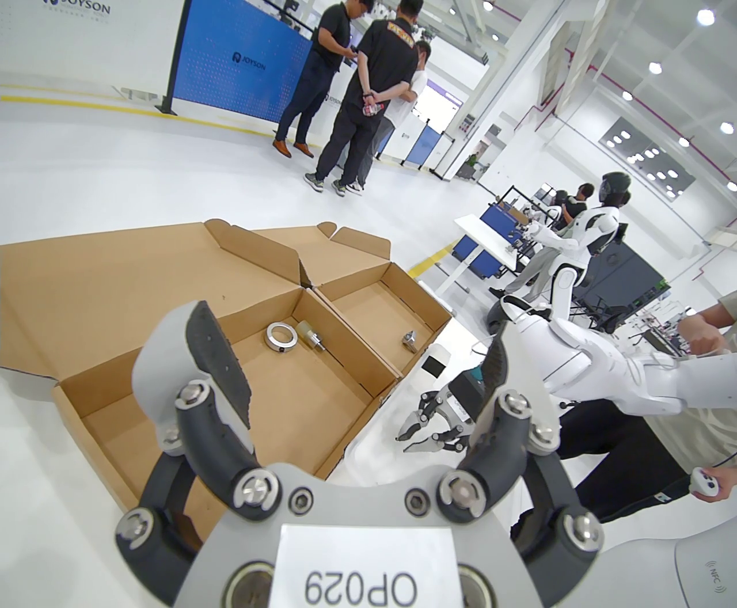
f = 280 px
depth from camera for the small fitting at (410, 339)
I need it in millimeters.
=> Approx. 588 mm
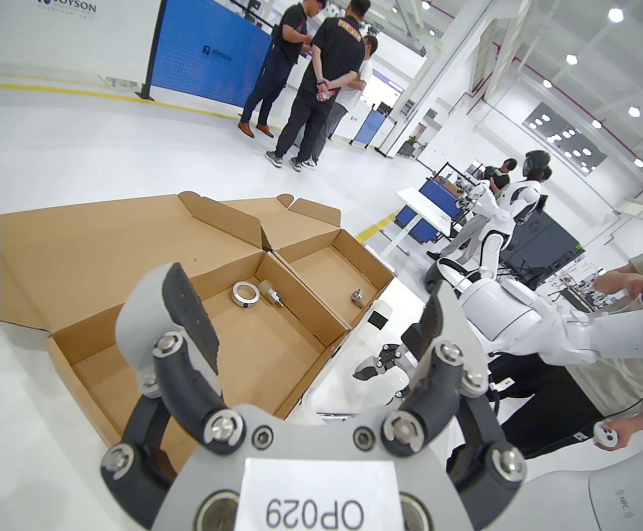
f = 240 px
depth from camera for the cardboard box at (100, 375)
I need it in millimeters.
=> Approx. 250 mm
